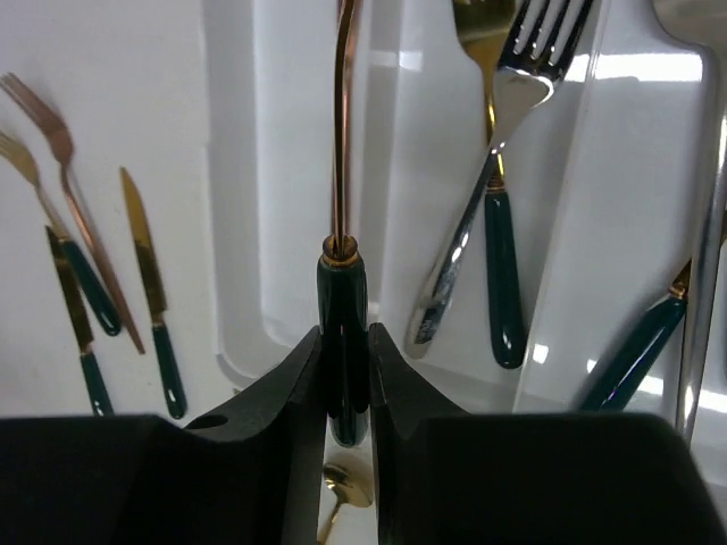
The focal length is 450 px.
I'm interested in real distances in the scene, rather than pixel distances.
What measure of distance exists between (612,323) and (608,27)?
0.379 ft

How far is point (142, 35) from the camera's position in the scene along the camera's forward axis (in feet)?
0.852

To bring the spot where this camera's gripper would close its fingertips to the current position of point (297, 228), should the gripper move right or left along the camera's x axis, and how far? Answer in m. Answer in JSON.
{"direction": "left", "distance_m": 0.033}

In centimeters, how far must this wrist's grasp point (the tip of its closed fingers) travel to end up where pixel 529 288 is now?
9.7

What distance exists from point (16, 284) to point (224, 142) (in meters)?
0.334

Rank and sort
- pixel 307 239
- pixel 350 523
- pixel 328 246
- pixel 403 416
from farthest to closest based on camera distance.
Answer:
pixel 350 523 > pixel 307 239 > pixel 328 246 > pixel 403 416

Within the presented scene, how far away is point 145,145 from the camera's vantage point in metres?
0.287

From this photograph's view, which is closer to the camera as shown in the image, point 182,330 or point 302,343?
point 302,343

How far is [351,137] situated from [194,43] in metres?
0.111

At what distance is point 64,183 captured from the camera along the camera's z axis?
0.334 meters

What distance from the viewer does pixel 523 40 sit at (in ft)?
0.557

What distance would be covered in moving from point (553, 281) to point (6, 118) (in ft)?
1.335

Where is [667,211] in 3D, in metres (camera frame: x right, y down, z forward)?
(0.115, -0.025, 0.170)

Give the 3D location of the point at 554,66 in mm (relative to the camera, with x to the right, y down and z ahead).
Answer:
(72, -80, 169)

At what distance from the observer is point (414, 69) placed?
0.639 feet

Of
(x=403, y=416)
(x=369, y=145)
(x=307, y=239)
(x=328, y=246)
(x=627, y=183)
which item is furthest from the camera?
(x=307, y=239)

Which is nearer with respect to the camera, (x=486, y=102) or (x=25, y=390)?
(x=486, y=102)

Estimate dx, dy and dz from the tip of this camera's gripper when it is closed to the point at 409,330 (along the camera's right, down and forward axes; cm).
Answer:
(2.8, 1.0, 8.8)

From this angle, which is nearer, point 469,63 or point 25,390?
point 469,63

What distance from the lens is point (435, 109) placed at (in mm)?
196

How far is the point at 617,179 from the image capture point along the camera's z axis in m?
0.174

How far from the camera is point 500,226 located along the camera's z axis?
19.4 centimetres

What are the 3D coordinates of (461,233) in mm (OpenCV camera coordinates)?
(44, -19, 206)

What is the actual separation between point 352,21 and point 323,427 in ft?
0.573

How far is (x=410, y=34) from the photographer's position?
19.0cm

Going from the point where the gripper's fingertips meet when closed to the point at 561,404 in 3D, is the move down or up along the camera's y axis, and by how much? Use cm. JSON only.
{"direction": "down", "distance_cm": 4.2}

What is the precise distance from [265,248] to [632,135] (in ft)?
0.624
